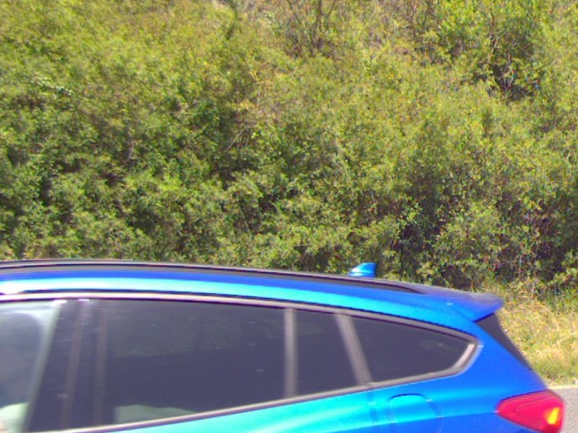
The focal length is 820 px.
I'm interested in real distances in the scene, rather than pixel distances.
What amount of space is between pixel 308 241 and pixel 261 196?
1.45 metres

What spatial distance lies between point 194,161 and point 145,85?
174cm

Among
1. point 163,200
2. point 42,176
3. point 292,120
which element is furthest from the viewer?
point 292,120

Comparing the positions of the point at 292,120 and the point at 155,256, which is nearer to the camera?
the point at 155,256

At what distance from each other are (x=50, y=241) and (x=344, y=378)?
8.91 meters

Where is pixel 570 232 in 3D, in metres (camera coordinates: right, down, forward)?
(5.31, 0.27, 14.97)

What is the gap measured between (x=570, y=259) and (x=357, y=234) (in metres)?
4.09

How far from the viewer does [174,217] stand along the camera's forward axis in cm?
1201

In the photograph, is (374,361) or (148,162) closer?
(374,361)

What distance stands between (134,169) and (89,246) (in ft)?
4.31

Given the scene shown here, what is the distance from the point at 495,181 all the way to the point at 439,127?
6.87 feet

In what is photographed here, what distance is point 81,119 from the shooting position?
1247cm

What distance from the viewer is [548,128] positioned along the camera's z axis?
1572 centimetres

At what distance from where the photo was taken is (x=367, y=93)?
14286 millimetres

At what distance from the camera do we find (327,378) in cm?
402

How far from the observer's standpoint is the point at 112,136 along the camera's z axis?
12.6 m

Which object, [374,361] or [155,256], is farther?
[155,256]

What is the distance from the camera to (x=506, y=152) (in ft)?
46.5

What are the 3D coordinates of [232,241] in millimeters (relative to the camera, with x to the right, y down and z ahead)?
(-800, 356, 12735)

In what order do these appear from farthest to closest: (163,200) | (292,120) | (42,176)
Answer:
(292,120) > (42,176) > (163,200)

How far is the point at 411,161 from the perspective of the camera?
1365 centimetres

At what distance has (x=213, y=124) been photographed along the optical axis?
521 inches

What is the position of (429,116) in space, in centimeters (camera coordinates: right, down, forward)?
(223, -154, 1300)
